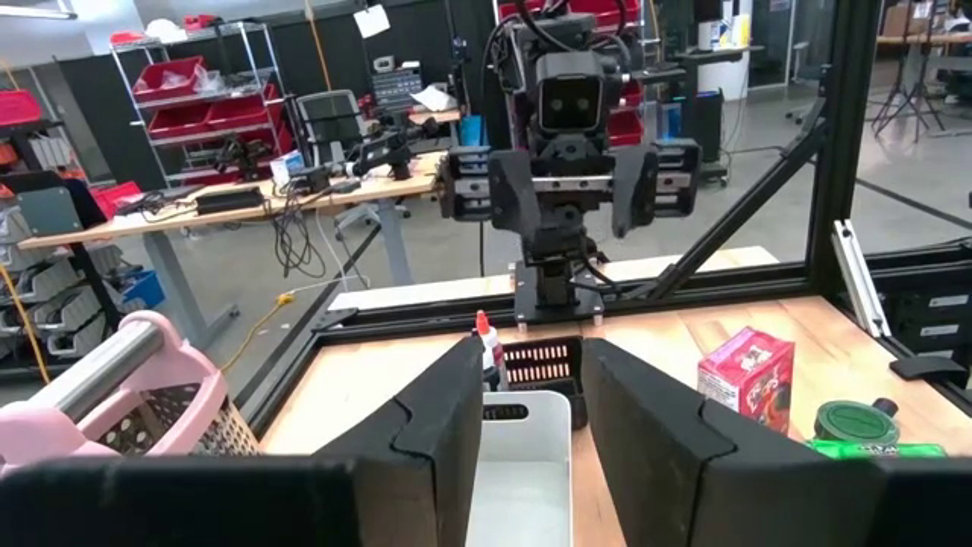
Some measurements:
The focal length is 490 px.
<question>What sign is the red cereal box at 747,369's horizontal offset from centre if leftward counts as positive, positive or negative?</question>
<answer>Negative</answer>
<question>To push the red cereal box at 747,369 off the farther of the photo's left and right edges, which side of it do I poke, left or right?</question>
<answer>Right</answer>
